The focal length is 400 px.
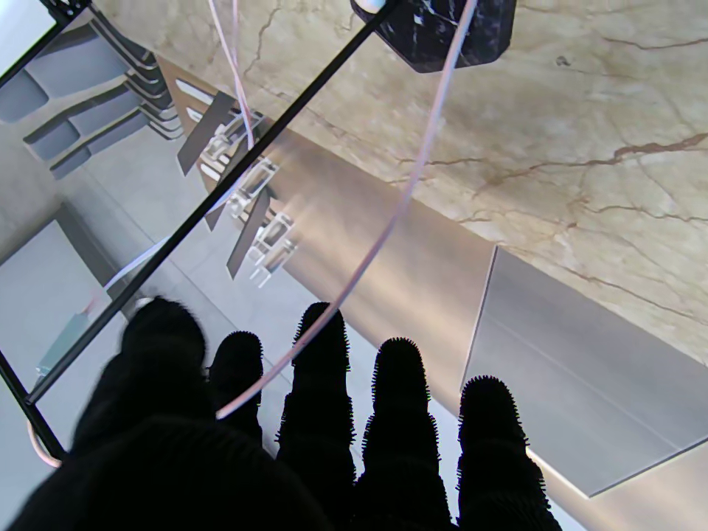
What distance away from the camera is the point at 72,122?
0.710 meters

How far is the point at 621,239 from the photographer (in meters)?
0.244

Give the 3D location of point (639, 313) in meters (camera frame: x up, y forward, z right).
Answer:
(-0.032, 0.287, 0.189)

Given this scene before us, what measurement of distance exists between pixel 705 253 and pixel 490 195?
12.3 centimetres

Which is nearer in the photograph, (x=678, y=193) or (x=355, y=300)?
(x=678, y=193)

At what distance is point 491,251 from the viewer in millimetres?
408

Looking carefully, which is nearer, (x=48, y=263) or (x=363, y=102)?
(x=363, y=102)

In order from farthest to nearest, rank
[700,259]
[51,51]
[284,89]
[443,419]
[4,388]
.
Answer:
[51,51], [4,388], [284,89], [443,419], [700,259]

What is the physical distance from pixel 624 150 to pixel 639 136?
1.1 centimetres

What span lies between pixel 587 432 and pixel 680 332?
0.111 m

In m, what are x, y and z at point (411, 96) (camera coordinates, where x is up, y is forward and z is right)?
(0.110, 0.273, 0.036)

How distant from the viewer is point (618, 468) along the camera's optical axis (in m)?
0.321

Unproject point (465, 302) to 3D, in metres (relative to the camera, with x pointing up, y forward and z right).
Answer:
(-0.036, 0.397, 0.105)

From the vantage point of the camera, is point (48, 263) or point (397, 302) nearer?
point (397, 302)

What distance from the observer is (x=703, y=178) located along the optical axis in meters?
0.181

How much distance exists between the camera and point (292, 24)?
0.300 metres

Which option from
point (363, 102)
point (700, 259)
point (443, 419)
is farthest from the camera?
point (443, 419)

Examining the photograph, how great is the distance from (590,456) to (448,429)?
0.348 ft

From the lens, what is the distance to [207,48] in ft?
1.486

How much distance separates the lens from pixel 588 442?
0.332 meters

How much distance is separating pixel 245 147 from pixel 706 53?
1.629ft

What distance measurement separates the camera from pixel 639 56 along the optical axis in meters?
0.160

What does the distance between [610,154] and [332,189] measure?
1.037ft
